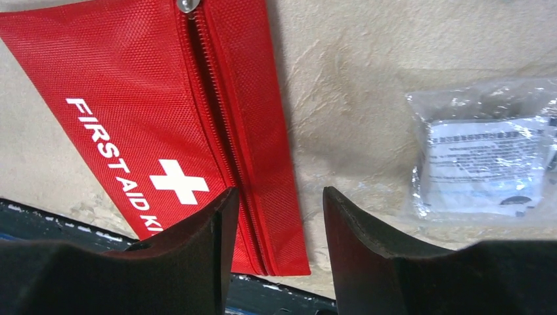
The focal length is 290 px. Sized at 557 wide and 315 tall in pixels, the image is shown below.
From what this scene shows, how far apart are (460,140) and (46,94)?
0.21 metres

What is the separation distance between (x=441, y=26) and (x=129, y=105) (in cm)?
14.2

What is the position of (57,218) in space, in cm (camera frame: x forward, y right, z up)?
(26.5, -21.3, -5.3)

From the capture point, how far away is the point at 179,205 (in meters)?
0.18

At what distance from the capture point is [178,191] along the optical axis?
0.17 meters

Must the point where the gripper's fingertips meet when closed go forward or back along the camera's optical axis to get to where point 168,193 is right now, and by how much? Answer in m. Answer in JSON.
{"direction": "forward", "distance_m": 0.027}

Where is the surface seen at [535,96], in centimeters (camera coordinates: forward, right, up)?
(11.3, 10.1, 2.7)

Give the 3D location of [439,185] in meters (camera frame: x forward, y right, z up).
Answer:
(0.137, 0.075, -0.011)

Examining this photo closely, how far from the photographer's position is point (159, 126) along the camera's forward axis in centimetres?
14.6

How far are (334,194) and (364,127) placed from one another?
1.45 inches

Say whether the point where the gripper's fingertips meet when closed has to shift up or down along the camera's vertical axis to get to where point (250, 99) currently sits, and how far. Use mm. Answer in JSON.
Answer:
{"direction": "up", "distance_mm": 44}

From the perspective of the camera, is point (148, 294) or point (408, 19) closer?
point (148, 294)

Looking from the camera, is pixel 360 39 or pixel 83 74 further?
pixel 83 74

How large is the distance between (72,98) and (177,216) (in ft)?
0.29

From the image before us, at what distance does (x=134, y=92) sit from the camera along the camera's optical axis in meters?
0.14

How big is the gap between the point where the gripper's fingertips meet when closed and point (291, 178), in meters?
0.01

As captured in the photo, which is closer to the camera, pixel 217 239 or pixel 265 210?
pixel 217 239

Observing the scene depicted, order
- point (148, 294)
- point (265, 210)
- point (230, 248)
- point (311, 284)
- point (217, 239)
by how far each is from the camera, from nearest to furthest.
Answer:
point (148, 294)
point (217, 239)
point (230, 248)
point (265, 210)
point (311, 284)

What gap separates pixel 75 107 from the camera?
150mm

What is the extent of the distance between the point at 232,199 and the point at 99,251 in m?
0.23

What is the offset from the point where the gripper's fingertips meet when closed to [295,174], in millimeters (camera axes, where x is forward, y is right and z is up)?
(17, 8, 8)

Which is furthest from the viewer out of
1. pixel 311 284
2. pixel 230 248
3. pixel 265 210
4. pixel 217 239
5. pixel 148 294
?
pixel 311 284

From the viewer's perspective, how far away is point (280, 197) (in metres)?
0.17

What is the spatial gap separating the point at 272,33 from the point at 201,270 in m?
0.10

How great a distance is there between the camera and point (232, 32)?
11.3cm

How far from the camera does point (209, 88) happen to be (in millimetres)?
129

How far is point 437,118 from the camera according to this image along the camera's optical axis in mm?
127
